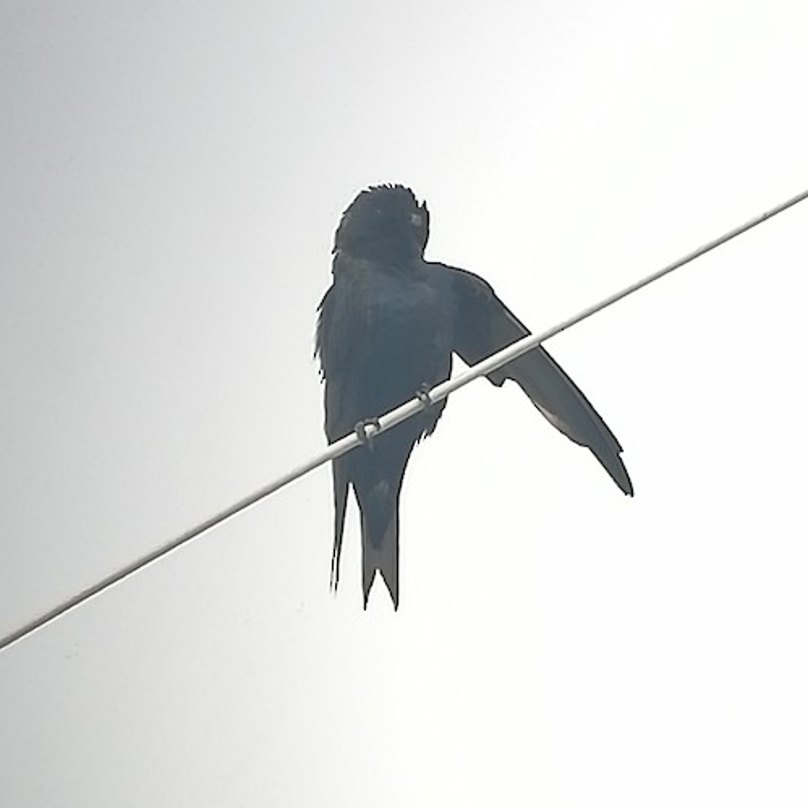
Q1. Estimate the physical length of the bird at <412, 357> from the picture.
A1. 0.18 metres.

